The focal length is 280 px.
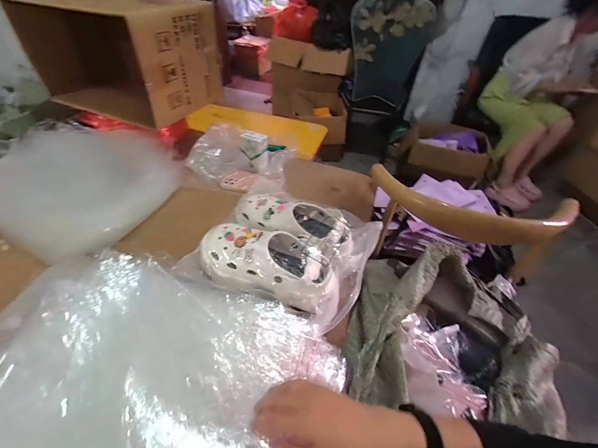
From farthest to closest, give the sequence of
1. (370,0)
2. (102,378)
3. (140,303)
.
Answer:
(370,0) > (140,303) > (102,378)

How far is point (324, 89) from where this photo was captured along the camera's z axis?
2.00m

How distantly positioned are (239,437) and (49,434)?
22.7cm

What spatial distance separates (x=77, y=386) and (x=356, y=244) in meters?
0.49

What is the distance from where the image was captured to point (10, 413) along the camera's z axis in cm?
34.2

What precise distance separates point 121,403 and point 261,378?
18.4 cm

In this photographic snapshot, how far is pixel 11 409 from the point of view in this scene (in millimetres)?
345

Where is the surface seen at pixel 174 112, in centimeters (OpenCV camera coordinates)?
(-31.9, -28.7, 71.0)

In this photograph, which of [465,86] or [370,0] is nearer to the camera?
[370,0]

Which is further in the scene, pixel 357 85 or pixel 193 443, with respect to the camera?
pixel 357 85

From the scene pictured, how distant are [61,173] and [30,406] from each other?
0.46 m

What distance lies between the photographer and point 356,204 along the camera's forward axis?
0.73 m

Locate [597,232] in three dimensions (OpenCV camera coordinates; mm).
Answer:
(1508, 43, 1402)

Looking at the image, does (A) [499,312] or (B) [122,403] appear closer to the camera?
(B) [122,403]

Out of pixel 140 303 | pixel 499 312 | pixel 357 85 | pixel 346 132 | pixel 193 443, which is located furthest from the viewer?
pixel 346 132

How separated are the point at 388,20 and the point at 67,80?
4.347 feet

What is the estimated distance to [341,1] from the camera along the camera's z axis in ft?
6.00

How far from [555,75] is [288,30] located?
159.9 centimetres

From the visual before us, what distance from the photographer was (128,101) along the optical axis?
819 mm

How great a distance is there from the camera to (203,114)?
1047 mm

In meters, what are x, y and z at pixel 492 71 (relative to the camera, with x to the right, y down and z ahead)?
(1.093, -0.864, 1.568)

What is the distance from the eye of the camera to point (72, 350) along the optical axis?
39.4 centimetres

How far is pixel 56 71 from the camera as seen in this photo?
71.6 cm
